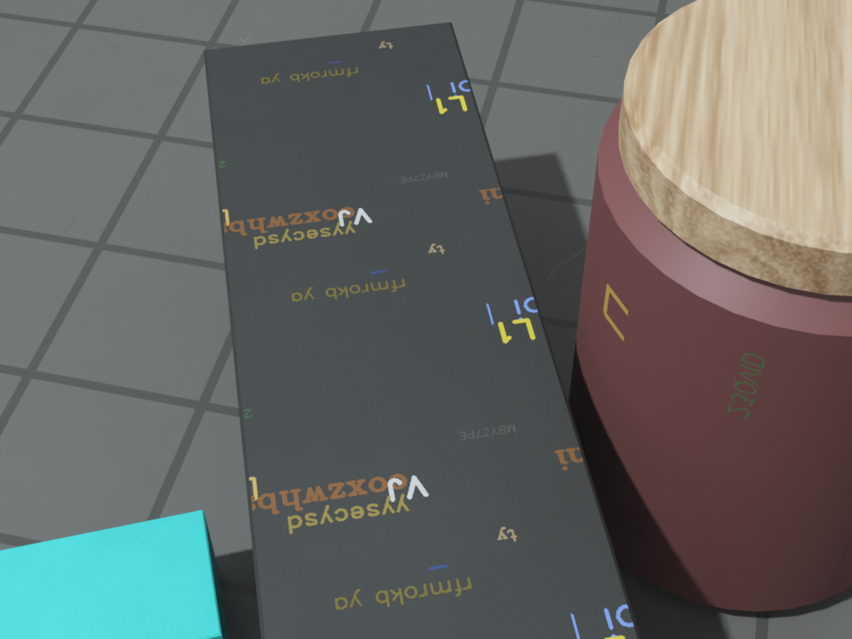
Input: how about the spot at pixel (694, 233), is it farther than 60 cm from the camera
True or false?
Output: false
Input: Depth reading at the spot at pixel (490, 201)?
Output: about 31.8 cm
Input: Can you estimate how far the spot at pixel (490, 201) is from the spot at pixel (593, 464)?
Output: about 6.8 cm
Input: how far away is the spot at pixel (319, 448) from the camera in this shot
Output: about 27.1 cm
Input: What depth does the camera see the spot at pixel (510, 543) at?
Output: about 25.5 cm
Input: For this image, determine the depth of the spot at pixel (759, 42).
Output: about 26.5 cm
